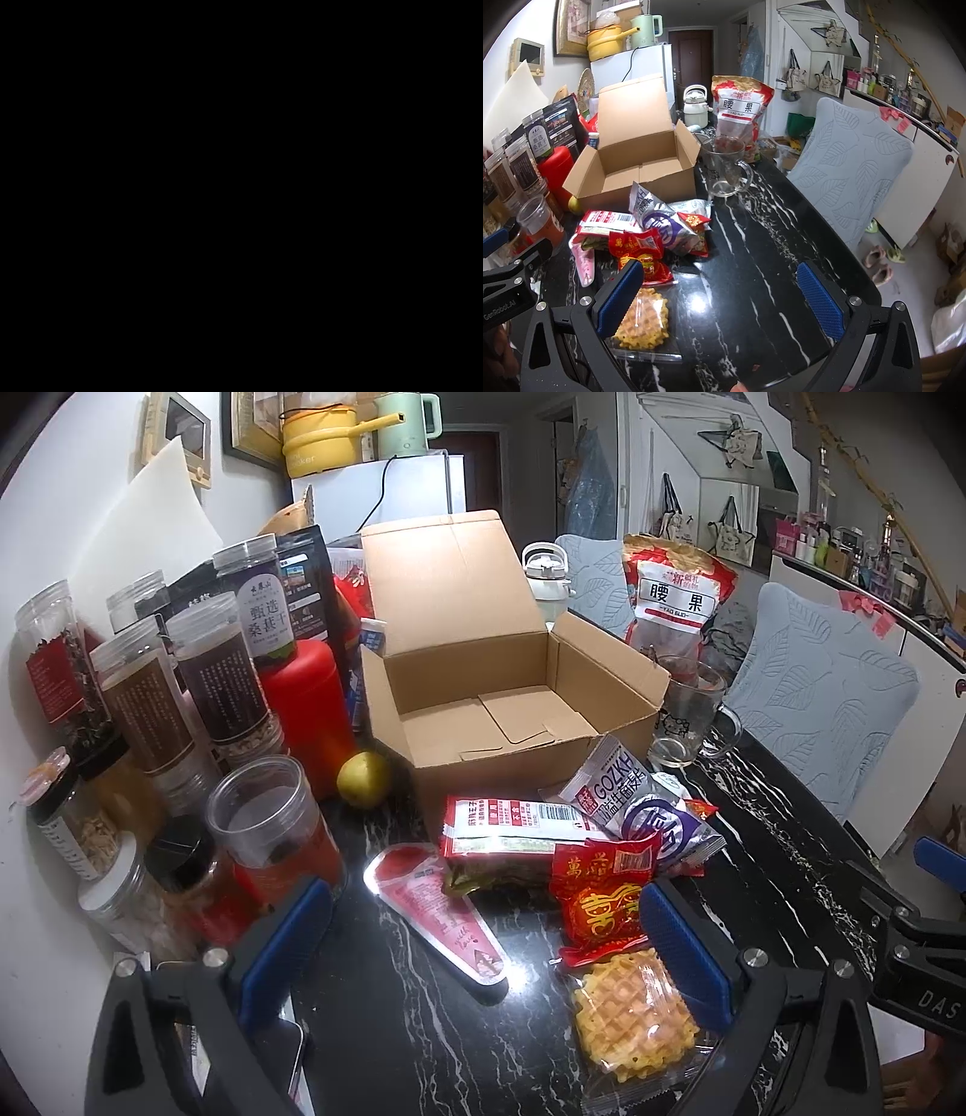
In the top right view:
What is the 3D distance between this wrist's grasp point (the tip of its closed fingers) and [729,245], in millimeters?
181

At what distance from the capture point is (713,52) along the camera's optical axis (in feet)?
9.14

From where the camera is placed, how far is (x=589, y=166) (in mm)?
358

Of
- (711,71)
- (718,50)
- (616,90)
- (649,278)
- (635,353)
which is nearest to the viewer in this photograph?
(635,353)

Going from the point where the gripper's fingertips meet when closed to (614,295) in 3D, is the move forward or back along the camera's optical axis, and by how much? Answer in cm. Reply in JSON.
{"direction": "back", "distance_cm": 5.7}

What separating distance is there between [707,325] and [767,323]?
0.266 feet

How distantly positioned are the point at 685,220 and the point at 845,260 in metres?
0.29

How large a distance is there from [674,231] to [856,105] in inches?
69.64

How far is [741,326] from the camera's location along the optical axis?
0.21 metres

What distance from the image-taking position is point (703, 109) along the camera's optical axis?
0.67 meters

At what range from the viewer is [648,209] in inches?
9.94

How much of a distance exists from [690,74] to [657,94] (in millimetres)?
3527

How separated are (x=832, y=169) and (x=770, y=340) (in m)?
0.63

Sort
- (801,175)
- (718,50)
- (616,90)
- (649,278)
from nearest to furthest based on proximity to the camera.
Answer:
(649,278)
(616,90)
(801,175)
(718,50)

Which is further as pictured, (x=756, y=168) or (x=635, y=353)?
(x=756, y=168)

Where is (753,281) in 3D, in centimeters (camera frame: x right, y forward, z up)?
(4.9, 25.7, -11.2)

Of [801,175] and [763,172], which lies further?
[801,175]

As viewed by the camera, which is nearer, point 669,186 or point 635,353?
point 635,353

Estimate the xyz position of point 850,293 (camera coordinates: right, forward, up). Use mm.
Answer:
(210, 223, -142)

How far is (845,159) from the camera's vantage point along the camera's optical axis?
0.55m

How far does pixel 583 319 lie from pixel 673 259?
0.24 meters

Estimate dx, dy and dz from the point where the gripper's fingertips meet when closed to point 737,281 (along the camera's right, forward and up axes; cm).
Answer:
(2.2, 12.8, -7.5)

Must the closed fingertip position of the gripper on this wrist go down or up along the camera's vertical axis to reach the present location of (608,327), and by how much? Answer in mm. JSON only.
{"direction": "down", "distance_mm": 18}

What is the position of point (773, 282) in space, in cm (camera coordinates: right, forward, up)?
(7.8, 25.4, -11.4)

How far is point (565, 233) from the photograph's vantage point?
302mm

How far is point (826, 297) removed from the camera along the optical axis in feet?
0.23

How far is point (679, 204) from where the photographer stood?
0.32 meters
